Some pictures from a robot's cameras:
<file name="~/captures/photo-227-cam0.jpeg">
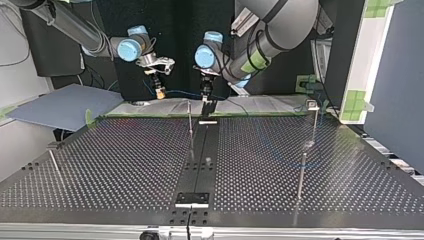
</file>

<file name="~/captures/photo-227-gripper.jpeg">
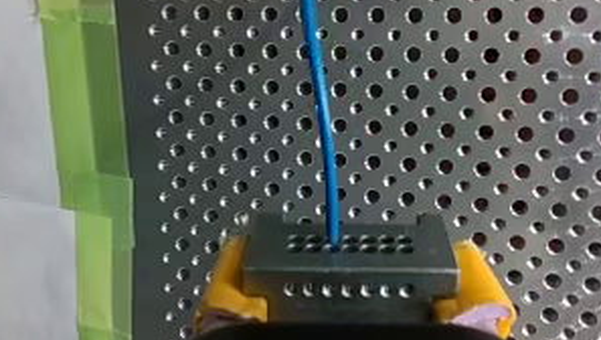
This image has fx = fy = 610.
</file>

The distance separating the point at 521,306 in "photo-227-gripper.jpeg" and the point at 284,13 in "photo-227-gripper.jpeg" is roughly 8.2in.
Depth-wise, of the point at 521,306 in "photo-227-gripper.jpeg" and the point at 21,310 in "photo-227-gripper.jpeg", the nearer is the point at 521,306 in "photo-227-gripper.jpeg".
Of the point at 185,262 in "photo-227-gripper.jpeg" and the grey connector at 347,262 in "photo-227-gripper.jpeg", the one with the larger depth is the point at 185,262 in "photo-227-gripper.jpeg".
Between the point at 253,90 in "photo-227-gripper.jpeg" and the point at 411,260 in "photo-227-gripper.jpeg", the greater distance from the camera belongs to the point at 253,90 in "photo-227-gripper.jpeg".
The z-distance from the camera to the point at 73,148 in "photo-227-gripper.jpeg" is 15.5in.
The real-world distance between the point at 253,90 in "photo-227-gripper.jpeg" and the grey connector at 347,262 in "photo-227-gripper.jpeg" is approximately 9.8in.
